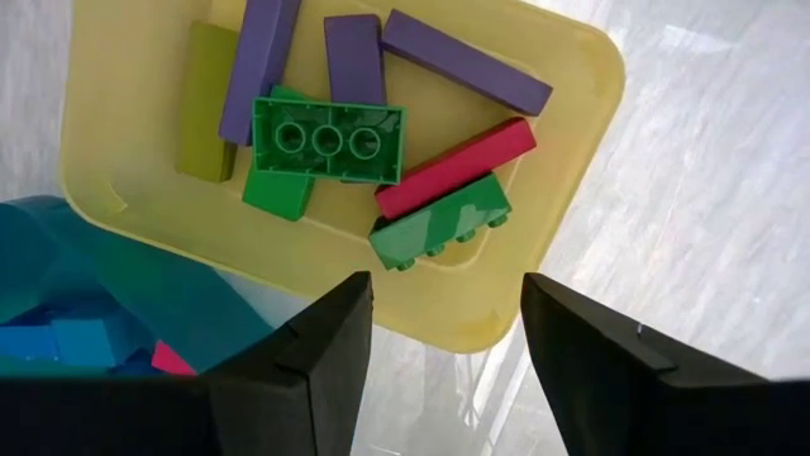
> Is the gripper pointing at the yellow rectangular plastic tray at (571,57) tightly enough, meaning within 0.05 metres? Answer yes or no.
No
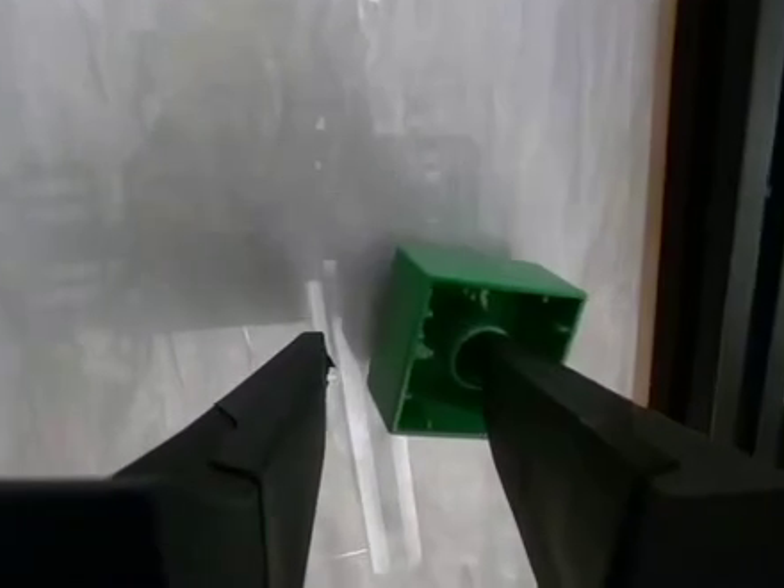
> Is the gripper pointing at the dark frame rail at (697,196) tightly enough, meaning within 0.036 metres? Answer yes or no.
No
